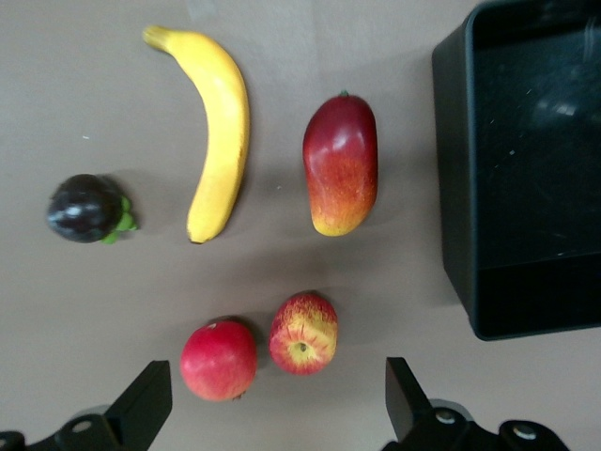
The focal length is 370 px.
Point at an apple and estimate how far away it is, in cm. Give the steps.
Position in the image: (302, 333)
Edge pixels: (303, 293), (303, 375)
Apparent span = 375 - 293 = 82 px
Actual span ≈ 7.8 cm
Distance from the camera = focal length * actual span / apparent span = 370 * 7.8 / 82 = 35.2 cm
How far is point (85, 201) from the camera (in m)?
0.311
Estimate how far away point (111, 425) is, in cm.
10.9
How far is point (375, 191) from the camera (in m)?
0.310
